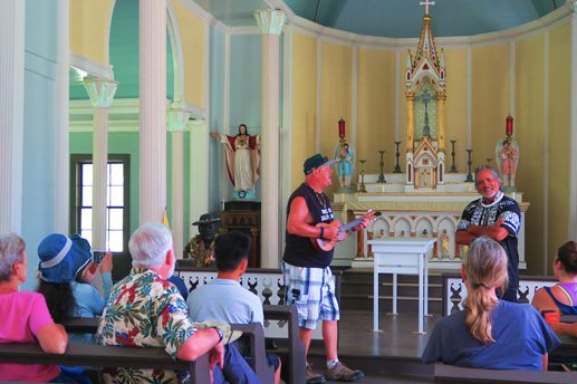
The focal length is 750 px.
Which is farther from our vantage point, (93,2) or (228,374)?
(93,2)

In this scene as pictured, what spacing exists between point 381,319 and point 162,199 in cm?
306

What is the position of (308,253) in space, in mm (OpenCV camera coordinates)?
(141, 434, 5248)

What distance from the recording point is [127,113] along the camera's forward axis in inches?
576

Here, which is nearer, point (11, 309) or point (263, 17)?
point (11, 309)

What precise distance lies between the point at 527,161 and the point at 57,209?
8.87 meters

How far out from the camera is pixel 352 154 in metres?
13.2

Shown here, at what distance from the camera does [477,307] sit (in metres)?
2.79

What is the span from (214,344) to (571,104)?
34.1 feet

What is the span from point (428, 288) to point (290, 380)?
5.43 m

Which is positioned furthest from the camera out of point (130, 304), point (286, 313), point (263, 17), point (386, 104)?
point (386, 104)

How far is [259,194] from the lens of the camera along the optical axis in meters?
12.8

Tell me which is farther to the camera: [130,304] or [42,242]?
[42,242]

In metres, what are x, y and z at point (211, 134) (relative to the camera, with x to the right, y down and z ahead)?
(-1.29, -0.97, 12.57)

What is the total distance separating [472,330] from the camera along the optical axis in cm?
278

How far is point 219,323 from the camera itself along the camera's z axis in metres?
3.20

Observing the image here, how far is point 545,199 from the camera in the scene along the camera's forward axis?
1265 centimetres

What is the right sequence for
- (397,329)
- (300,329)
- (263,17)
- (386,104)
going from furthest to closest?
(386,104) > (263,17) > (397,329) > (300,329)

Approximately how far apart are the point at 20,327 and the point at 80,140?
1309 centimetres

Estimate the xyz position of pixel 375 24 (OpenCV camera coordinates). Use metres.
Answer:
(1.69, -3.27, 14.60)

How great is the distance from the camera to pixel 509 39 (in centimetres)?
1366

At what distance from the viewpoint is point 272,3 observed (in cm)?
1185

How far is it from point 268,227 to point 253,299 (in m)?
8.16
